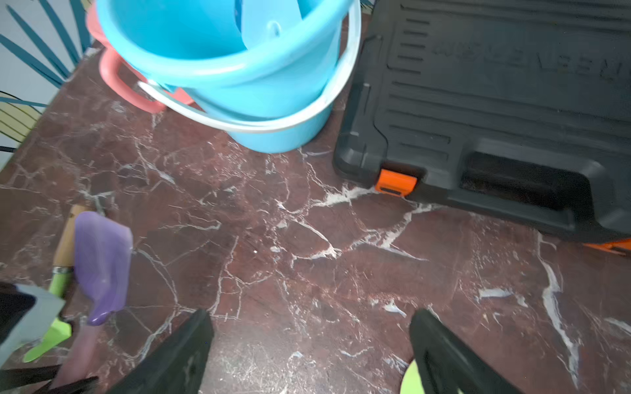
would moving the green trowel at [60, 331] left put more distance between it and the gripper?
Answer:
yes
The green trowel at [60, 331] is the goal; which way does the blue bucket at [218, 64] move relative to the camera: farther or closer?
Answer:
farther
Which lateral direction in the image, right or left, should the black case at [489, 104] be shifted to align with the gripper?
Answer:
left
If the blue bucket at [218, 64] moves to the left, does it get farther from the gripper?
Answer:
yes
To reach the black case at [489, 104] in this image, which way should the green trowel at [60, 331] go vertically?
Answer:
up
If a person carried the blue bucket at [218, 64] to the black case at [489, 104], would they be moving it farther from the camera or closer to the camera?
Answer:
farther
